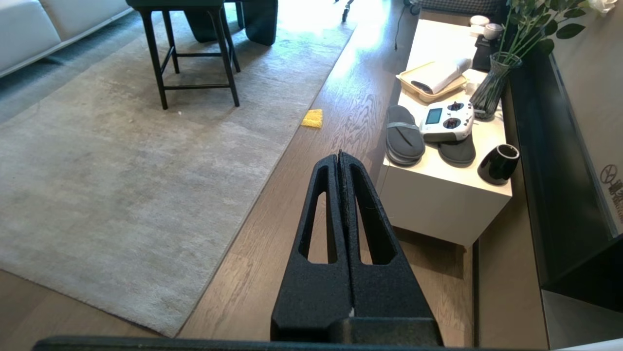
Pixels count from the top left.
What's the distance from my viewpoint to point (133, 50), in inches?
83.6 inches, roughly.
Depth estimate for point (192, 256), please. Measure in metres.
Roughly 1.167 metres from the viewpoint.
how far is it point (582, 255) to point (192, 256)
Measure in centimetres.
116.0 centimetres or so.
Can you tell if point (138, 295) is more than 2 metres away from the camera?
no
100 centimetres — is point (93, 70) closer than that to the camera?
no
